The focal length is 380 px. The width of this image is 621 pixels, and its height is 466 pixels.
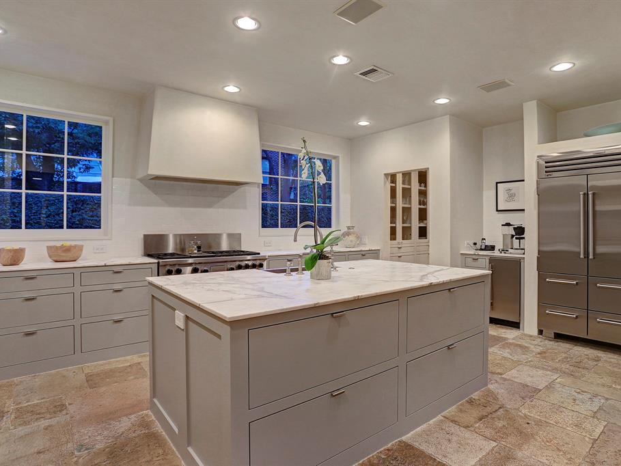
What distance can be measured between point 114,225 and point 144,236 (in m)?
0.31

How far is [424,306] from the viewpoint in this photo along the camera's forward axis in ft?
7.33

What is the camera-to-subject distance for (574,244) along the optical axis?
3782mm

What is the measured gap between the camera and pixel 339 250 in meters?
5.09

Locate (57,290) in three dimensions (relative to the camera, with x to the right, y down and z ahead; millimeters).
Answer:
(-2109, 477, 3182)

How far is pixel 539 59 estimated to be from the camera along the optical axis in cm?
308

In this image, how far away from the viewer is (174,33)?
2723 mm

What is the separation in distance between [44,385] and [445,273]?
3.08m

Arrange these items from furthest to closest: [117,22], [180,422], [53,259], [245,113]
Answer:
[245,113]
[53,259]
[117,22]
[180,422]

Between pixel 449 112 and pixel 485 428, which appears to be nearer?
pixel 485 428

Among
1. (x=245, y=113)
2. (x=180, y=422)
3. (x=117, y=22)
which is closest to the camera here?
(x=180, y=422)

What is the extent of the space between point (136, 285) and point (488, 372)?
3133 millimetres

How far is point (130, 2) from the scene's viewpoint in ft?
7.75

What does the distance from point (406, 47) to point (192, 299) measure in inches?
97.7

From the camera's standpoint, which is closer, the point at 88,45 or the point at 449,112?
the point at 88,45

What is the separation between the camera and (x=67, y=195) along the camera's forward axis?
3826 mm

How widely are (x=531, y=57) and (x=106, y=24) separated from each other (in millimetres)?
3240

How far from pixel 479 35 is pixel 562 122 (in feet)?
8.17

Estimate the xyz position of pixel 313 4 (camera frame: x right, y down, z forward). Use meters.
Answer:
(0.02, -1.44, 2.37)

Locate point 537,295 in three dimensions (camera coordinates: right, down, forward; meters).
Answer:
(2.50, 0.69, 4.12)

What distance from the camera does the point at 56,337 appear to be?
10.5 feet

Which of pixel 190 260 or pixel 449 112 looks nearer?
pixel 190 260

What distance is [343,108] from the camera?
4.41 meters
